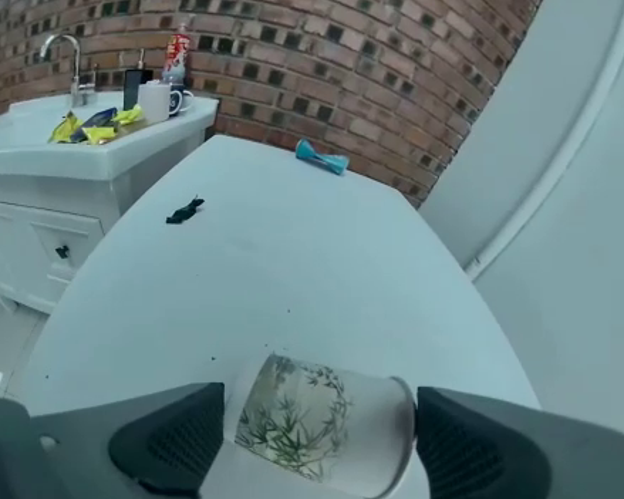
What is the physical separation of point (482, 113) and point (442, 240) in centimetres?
51.3

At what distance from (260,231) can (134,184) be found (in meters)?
0.28

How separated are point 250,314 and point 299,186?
0.30 meters

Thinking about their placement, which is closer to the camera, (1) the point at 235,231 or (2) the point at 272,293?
(2) the point at 272,293

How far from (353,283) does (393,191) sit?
0.52 metres

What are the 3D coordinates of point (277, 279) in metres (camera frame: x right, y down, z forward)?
(-0.035, 0.030, 0.215)

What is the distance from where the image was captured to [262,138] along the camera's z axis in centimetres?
68.2

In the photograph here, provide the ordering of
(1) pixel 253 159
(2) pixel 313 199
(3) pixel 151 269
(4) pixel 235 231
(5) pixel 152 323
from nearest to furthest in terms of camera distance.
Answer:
1. (5) pixel 152 323
2. (3) pixel 151 269
3. (4) pixel 235 231
4. (2) pixel 313 199
5. (1) pixel 253 159

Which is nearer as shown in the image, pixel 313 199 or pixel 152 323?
pixel 152 323

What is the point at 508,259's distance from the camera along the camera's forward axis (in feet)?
1.52

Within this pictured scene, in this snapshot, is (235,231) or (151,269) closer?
(151,269)

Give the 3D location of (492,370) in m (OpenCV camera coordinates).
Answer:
(0.252, 0.160, 0.213)

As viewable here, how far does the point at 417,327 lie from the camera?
0.751 feet

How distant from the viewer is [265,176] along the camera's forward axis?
40.1 centimetres

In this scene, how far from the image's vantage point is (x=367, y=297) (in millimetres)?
239

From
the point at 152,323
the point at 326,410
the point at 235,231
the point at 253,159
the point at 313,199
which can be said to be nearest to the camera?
the point at 326,410

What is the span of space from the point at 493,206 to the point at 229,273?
734 millimetres

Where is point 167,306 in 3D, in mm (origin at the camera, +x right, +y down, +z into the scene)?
(-118, 43, 151)

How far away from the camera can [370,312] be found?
224 millimetres

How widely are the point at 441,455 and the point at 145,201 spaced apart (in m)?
0.35

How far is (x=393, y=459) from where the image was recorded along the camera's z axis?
56 millimetres

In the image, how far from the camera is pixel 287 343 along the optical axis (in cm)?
16.4

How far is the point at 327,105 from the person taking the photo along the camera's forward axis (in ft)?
2.07
